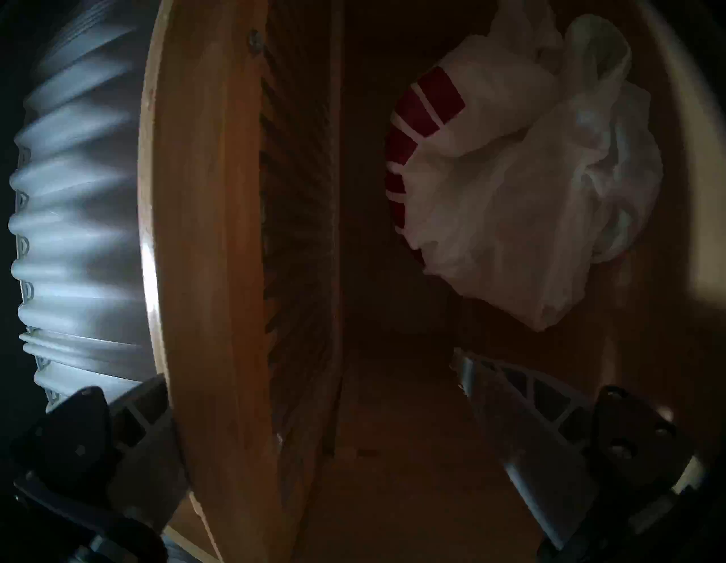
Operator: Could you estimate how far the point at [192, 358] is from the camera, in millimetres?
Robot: 63 millimetres
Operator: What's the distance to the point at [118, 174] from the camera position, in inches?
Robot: 35.9 inches
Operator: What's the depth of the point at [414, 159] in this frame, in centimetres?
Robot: 15.5 centimetres
